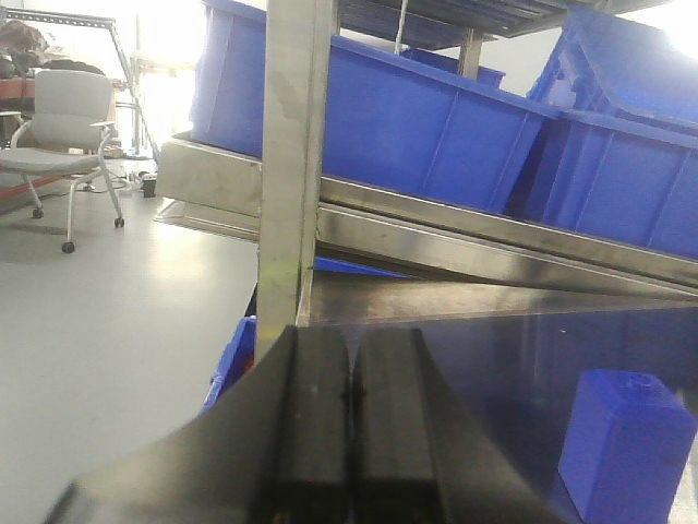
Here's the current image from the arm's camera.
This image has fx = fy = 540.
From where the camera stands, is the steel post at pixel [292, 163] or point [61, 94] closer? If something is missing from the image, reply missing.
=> the steel post at pixel [292, 163]
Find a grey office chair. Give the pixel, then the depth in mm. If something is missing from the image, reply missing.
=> [60, 126], 2720 mm
